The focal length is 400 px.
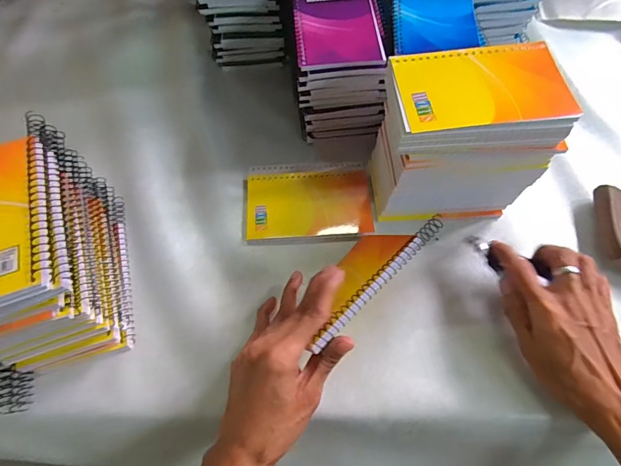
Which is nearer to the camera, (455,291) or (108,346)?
(108,346)

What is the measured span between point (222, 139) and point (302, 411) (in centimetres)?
32.5

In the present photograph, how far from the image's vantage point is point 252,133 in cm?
48.5

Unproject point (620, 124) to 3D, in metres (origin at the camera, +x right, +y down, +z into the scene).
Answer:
(0.369, -0.130, 0.471)

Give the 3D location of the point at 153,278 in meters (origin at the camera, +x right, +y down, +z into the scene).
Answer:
(-0.153, 0.044, 0.385)

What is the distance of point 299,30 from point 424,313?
0.298m

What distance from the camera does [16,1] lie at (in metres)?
0.585

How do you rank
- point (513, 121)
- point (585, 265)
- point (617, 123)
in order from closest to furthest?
point (513, 121)
point (585, 265)
point (617, 123)

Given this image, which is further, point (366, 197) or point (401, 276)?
point (366, 197)

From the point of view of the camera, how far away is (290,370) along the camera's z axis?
0.903 feet

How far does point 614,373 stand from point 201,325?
1.089 feet

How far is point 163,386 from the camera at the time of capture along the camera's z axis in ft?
1.107

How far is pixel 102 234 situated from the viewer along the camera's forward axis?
36.3 cm

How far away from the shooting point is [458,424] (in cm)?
33.1

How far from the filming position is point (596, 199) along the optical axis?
1.327ft

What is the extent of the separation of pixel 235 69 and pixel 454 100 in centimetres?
33.4

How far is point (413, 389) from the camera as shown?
0.337m

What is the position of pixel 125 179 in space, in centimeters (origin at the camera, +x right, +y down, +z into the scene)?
(-20.1, -5.8, 43.0)

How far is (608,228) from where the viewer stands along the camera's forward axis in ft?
1.262

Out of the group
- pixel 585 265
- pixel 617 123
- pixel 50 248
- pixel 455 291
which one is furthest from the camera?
pixel 617 123

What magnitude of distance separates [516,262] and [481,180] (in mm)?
82

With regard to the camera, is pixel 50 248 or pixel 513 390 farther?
pixel 513 390

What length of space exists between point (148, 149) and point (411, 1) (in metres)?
0.329
